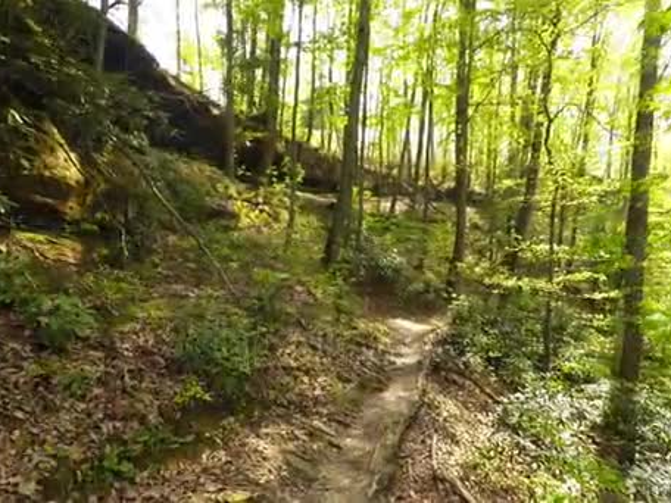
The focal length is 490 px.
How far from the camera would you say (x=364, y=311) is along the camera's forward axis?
33.7 ft

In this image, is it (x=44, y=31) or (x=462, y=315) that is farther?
(x=462, y=315)

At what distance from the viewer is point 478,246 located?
53.2 feet

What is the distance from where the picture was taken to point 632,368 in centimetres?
779

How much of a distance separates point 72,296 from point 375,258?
818 centimetres

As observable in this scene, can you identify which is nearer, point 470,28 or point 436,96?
point 470,28

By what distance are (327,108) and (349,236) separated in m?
7.44

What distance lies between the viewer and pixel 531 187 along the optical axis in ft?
36.4

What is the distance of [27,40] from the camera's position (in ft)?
19.8

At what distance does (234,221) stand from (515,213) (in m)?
8.04

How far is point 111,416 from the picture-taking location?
4.11m

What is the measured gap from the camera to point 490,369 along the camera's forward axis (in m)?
8.71

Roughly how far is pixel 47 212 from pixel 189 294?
218cm

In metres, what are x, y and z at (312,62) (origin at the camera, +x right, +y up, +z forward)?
(-0.76, 6.37, 16.40)

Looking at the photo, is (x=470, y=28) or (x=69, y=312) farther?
(x=470, y=28)

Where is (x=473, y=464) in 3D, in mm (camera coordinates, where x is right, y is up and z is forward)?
(1575, -2433, 5556)

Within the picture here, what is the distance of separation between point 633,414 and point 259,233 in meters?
8.64

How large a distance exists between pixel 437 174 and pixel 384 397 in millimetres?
22109

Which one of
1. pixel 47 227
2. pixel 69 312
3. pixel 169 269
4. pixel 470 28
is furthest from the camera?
pixel 470 28

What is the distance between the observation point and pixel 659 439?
284 inches

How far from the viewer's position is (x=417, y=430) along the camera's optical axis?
5804 mm

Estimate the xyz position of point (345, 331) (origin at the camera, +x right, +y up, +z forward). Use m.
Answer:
(0.17, -1.37, 8.34)

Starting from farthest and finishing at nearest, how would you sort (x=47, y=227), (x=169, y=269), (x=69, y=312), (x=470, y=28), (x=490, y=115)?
(x=490, y=115) → (x=470, y=28) → (x=169, y=269) → (x=47, y=227) → (x=69, y=312)
